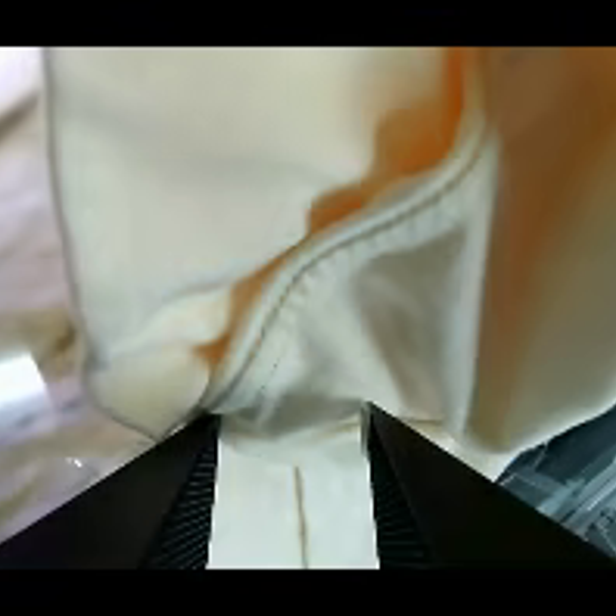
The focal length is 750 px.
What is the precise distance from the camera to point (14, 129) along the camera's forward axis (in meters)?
0.143

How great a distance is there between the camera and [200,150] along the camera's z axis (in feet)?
0.564

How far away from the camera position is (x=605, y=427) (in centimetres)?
57.4

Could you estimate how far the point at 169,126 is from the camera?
6.52 inches

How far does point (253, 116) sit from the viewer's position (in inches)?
6.93

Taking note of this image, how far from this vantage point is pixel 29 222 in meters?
0.155
